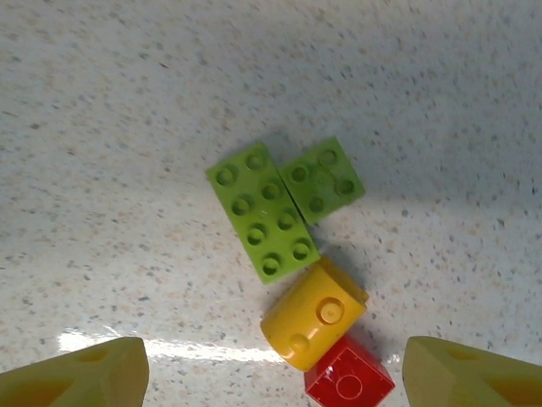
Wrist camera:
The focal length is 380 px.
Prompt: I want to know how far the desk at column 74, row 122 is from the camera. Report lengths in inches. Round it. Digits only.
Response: 8

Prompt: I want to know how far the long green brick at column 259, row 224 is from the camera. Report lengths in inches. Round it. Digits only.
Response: 7

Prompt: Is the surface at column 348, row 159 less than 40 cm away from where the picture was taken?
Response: yep

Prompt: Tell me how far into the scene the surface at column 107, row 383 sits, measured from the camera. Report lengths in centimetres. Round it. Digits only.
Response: 7

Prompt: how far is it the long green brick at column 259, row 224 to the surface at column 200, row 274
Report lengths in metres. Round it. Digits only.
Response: 0.05

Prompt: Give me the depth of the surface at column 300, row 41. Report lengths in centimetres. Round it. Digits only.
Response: 20

